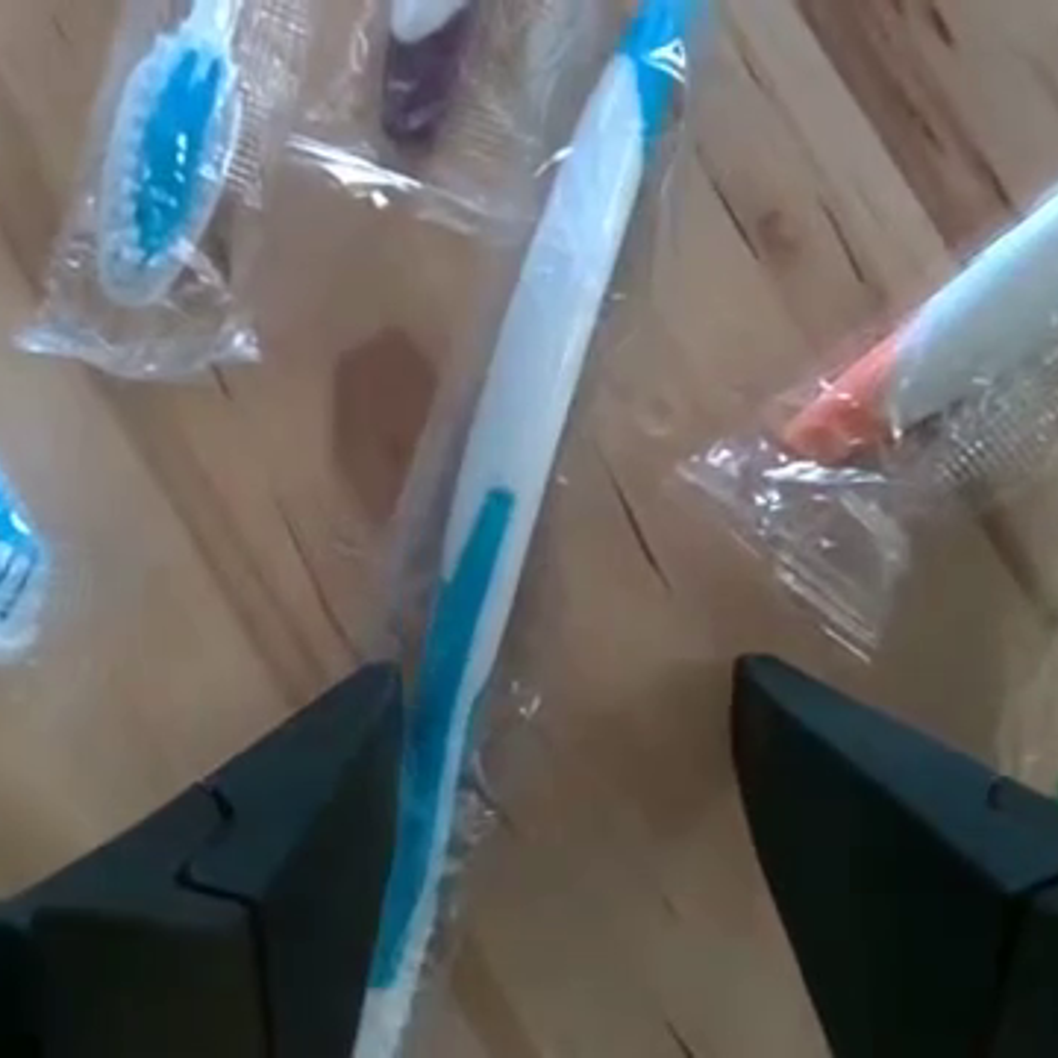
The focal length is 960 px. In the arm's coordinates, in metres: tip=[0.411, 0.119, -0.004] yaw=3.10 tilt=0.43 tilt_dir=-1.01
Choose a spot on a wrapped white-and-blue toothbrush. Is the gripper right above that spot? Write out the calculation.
Wrapped white-and-blue toothbrush: at (518, 442)
Spot straight below the gripper: (589, 684)
Gap right in the image ≈ -0.006 m
Gap up in the image ≈ 0.028 m
Image right, in the arm's axes = (cos(yaw), sin(yaw)) = (cos(3.10), sin(3.10)) = (-0.999, 0.042)
Image up, in the arm's axes = (-sin(yaw), cos(yaw)) = (-0.042, -0.999)
Move = gap right × image right + gap up × image up = -0.006 × (-0.999, 0.042) + 0.028 × (-0.042, -0.999) = (0.005, -0.028) m
New position = tip + move = (0.411, 0.119) + (0.005, -0.028) = (0.416, 0.091) m
Distance to move = √(0.005² + (-0.028)²) = 0.028 m
Lined up (within 0.02 m)? 0.028 ≥ 0.02, so no
